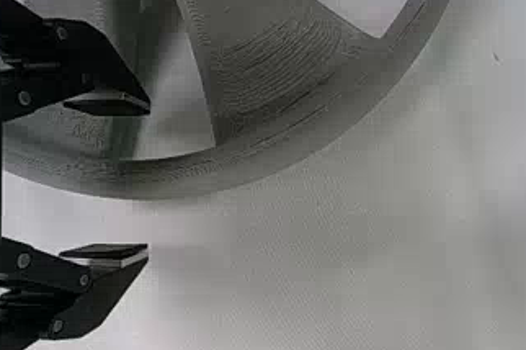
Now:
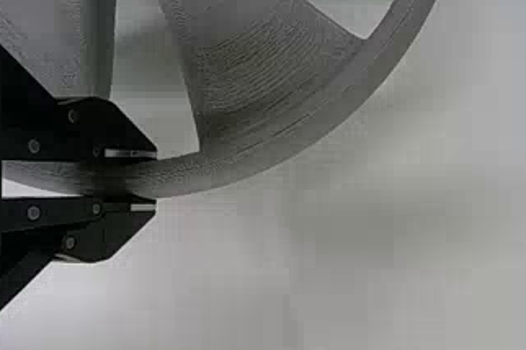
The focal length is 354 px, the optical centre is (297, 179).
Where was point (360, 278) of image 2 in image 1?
out of view
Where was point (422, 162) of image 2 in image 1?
out of view
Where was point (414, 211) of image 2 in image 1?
out of view
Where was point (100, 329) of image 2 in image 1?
out of view
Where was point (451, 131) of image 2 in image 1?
out of view
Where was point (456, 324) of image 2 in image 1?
out of view
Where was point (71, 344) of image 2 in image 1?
out of view
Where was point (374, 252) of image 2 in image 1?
out of view
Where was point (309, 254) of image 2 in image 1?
out of view
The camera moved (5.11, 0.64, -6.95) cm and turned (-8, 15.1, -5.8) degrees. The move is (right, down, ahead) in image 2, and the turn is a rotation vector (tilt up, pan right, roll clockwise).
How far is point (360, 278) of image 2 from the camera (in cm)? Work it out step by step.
In image 1: out of view, so can't triangulate
Estimated depth ≈ 27.4 cm
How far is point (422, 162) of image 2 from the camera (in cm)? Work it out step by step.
In image 1: out of view, so can't triangulate
Estimated depth ≈ 27.9 cm
